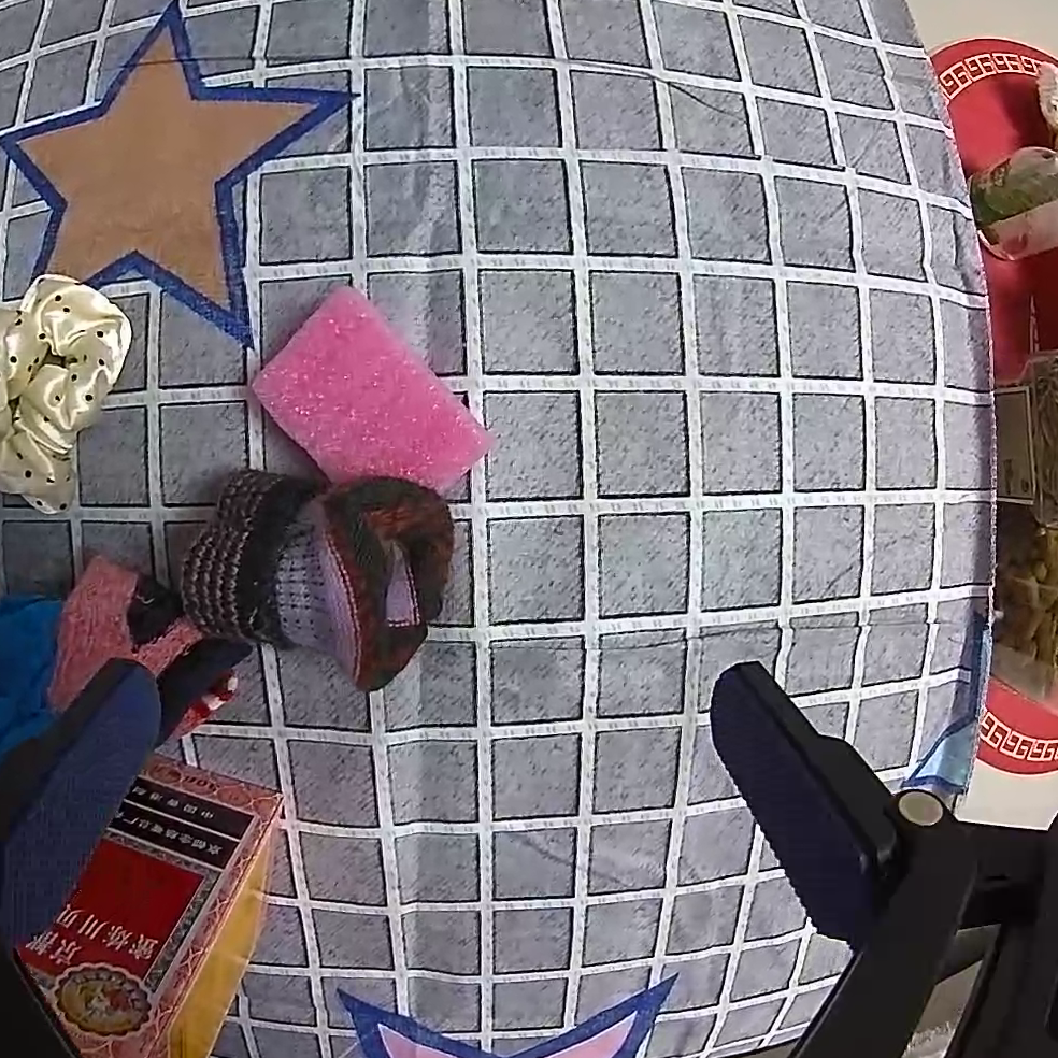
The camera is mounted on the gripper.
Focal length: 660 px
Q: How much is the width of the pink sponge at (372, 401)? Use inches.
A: 1.9 inches.
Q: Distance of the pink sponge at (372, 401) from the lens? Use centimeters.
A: 20.7 centimeters.
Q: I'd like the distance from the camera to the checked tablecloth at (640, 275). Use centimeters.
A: 22.1 centimeters.
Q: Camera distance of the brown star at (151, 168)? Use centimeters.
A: 22.5 centimeters.
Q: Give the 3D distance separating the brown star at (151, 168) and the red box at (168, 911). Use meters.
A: 0.260 meters.
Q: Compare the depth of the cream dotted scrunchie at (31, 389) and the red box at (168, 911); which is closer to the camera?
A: The red box.
